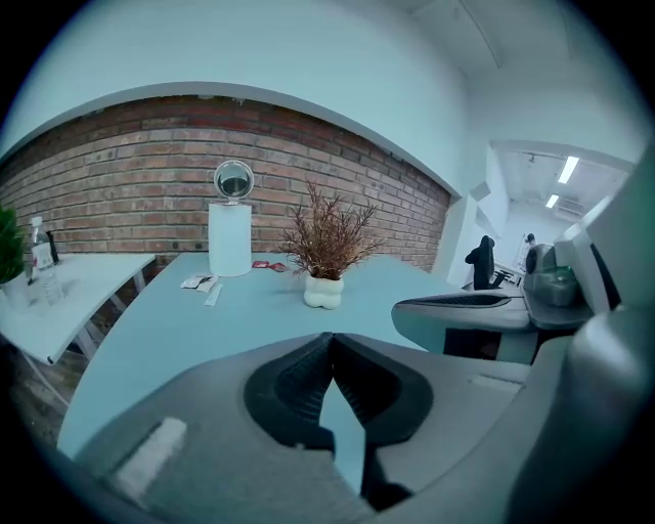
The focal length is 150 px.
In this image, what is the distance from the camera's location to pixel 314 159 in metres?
0.642

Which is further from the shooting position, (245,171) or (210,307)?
(245,171)

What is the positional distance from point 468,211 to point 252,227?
1874mm

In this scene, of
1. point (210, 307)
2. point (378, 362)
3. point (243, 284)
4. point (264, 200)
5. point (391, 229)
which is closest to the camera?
point (378, 362)

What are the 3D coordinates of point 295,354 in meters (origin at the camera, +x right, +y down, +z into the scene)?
(-0.017, 0.049, 0.072)

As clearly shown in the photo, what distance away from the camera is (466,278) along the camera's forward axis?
91.51 inches

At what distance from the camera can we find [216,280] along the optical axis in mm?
376

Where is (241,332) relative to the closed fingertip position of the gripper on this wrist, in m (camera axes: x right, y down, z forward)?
(-0.166, 0.077, 0.132)

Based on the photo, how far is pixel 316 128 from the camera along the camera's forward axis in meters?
0.588

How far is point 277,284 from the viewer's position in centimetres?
43.3

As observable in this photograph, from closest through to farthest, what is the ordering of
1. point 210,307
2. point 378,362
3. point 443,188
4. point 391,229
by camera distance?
point 378,362 → point 210,307 → point 391,229 → point 443,188

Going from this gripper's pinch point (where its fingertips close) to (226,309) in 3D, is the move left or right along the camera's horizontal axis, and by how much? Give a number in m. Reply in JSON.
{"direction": "left", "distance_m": 0.225}

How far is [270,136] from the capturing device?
523 millimetres

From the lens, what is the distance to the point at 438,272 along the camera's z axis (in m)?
1.466

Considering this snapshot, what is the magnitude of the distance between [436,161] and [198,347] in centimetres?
145.1

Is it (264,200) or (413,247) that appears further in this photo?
(413,247)

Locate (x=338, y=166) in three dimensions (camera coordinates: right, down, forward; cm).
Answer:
(4.9, -47.0, 70.4)

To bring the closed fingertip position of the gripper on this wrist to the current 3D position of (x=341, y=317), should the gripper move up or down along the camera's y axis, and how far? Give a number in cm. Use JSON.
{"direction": "down", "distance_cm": 7.7}

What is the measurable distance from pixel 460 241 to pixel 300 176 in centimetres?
159.3

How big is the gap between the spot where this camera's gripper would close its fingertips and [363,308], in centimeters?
29.1

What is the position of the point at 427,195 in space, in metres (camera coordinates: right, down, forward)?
(0.817, -0.531, 1.099)

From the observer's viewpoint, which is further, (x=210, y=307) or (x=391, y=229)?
(x=391, y=229)

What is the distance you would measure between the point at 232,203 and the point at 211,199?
16.0 cm

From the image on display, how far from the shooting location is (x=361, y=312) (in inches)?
14.33

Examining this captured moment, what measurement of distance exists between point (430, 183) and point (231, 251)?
4.743ft

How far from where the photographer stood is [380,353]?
7.3 cm

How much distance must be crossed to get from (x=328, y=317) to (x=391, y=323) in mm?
150
